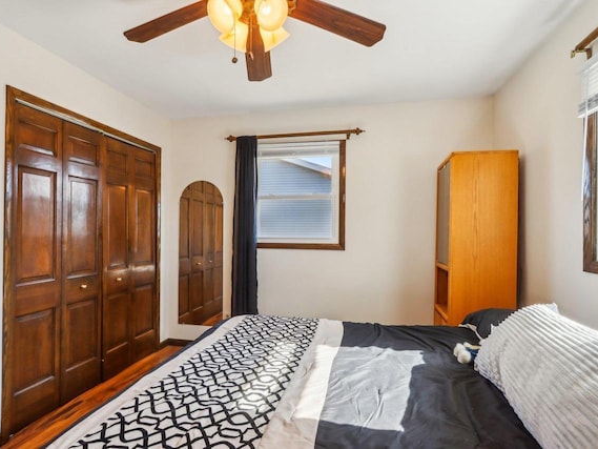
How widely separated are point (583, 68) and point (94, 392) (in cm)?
372

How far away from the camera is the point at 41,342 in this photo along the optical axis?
2115mm

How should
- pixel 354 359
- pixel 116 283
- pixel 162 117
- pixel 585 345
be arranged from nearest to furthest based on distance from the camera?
pixel 585 345 < pixel 354 359 < pixel 116 283 < pixel 162 117

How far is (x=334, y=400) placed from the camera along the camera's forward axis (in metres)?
1.15

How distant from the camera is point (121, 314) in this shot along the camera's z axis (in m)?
2.83

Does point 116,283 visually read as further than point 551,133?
Yes

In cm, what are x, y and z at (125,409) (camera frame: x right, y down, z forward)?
(-59, 63, 107)

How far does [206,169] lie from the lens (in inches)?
135

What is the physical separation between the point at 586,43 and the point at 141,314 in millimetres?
3761

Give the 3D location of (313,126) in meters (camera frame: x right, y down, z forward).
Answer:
(0.14, -0.98, 3.23)

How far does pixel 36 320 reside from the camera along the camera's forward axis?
6.82 feet

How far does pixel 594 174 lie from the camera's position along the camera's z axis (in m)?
1.63

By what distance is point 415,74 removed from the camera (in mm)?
2529

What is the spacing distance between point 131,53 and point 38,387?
2.35 metres

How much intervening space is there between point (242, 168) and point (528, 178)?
2384 millimetres

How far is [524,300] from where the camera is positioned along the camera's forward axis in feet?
7.62

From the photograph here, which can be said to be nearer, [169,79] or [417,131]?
[169,79]

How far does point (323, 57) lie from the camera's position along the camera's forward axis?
227 centimetres

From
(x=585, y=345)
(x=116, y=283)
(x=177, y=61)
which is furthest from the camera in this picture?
(x=116, y=283)

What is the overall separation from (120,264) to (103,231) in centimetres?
35

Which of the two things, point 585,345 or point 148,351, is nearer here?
point 585,345

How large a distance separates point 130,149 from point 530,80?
10.7ft

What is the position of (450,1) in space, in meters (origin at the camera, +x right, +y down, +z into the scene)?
(0.80, -1.18, 1.73)
